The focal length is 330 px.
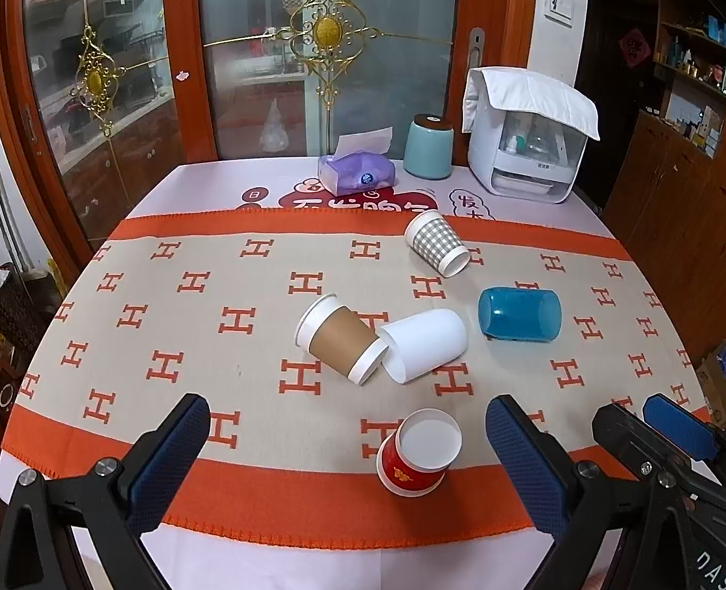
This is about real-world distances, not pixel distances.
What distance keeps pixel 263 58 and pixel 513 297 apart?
0.738 meters

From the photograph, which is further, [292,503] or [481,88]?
[481,88]

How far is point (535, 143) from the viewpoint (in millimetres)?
600

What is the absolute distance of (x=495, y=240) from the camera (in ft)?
1.839

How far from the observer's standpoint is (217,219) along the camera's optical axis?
0.559m

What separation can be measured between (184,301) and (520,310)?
450 millimetres

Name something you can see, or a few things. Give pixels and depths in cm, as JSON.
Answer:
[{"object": "grey checked cup", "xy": [437, 243], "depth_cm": 45.4}, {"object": "blue plastic cup", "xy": [519, 314], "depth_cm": 37.5}, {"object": "purple tissue pack", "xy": [355, 170], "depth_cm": 61.1}, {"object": "red paper cup", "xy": [418, 453], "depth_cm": 23.1}, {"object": "brown-sleeved cup", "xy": [341, 339], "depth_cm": 32.3}, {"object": "white appliance", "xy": [527, 141], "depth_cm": 59.6}]

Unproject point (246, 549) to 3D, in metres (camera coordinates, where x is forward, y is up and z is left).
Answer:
(0.216, -0.229, 0.101)

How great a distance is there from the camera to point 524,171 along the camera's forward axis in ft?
2.038

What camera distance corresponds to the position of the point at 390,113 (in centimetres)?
74.4

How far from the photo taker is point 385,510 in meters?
0.256

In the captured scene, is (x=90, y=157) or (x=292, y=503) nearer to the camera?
(x=292, y=503)

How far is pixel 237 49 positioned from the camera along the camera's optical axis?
577 millimetres

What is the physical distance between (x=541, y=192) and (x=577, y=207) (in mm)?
145

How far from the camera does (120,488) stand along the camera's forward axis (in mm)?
55

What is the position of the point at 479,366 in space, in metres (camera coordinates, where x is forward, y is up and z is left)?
(0.375, -0.086, -0.143)

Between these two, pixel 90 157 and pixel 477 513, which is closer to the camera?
pixel 477 513

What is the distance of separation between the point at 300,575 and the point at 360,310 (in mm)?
319
